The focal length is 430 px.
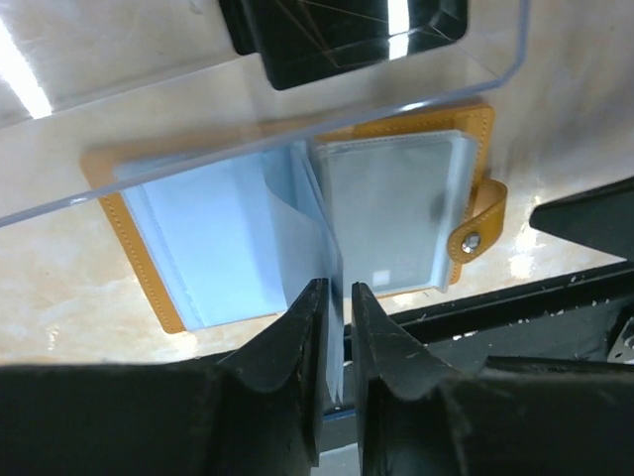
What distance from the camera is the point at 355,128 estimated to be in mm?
167

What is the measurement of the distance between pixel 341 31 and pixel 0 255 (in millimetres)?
167

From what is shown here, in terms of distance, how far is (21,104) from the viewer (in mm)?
144

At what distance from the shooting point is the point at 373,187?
17.9 centimetres

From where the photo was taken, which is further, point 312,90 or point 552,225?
point 552,225

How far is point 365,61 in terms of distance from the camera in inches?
4.40

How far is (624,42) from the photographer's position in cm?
16.4

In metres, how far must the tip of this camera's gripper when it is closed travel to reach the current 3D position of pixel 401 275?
0.074

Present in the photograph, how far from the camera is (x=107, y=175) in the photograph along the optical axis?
166mm

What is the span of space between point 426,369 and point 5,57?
0.497 ft

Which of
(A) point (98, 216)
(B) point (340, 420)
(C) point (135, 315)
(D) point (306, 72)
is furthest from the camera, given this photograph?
(B) point (340, 420)

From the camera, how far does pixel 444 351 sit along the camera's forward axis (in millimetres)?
293

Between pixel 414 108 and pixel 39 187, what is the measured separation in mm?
147

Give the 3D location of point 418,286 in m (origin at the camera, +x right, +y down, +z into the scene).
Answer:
(0.054, 0.025, 0.223)

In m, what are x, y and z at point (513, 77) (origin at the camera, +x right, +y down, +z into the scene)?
(0.079, -0.064, 0.167)

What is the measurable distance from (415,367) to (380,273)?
13.4cm

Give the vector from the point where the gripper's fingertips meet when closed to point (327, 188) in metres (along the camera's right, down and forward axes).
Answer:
(-0.003, -0.039, 0.025)

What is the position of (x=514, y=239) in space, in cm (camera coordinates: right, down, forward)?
(10.9, 0.1, 23.1)

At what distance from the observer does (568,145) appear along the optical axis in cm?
19.4

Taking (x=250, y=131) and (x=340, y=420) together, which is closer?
(x=250, y=131)

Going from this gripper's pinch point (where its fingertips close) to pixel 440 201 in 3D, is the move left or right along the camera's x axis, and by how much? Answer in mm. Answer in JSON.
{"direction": "right", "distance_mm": 48}

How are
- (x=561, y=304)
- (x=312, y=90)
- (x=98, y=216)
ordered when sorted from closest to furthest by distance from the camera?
(x=312, y=90)
(x=98, y=216)
(x=561, y=304)

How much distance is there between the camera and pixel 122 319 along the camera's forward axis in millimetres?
220

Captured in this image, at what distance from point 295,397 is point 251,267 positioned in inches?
5.60

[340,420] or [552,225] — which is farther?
[340,420]

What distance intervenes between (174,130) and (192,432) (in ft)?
0.472

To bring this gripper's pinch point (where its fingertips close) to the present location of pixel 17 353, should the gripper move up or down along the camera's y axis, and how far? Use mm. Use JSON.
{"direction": "down", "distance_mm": 39}
